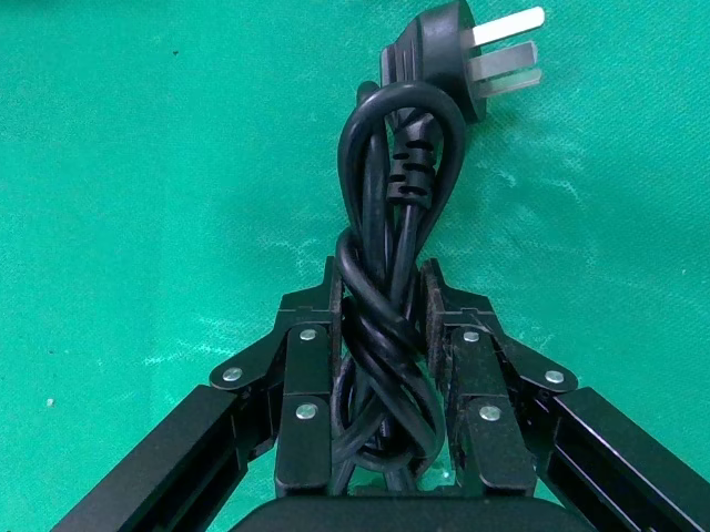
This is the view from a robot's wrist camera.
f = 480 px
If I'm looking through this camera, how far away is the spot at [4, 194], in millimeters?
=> 203
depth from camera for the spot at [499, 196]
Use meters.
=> 0.164
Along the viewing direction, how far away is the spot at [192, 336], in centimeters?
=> 19.3
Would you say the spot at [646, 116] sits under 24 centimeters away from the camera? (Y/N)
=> Y
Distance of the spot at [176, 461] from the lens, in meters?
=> 0.085
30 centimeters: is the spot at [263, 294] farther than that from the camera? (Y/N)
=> N
